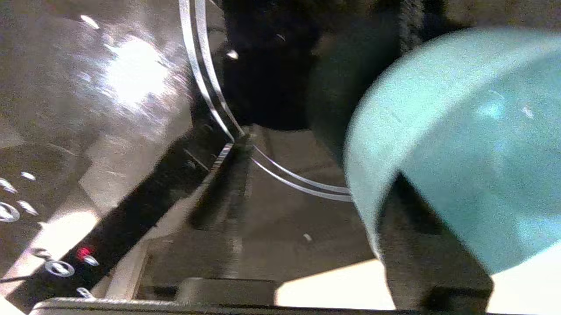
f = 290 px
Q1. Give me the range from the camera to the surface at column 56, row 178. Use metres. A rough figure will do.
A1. approximately 0.14 m

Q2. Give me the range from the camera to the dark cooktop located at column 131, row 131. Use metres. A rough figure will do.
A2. approximately 0.13 m

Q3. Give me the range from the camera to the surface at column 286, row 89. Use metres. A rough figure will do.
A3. approximately 0.13 m

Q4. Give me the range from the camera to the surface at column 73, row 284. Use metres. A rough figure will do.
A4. approximately 0.18 m

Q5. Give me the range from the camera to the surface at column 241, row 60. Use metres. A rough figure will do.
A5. approximately 0.12 m

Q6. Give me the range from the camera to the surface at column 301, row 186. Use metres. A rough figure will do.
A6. approximately 0.16 m

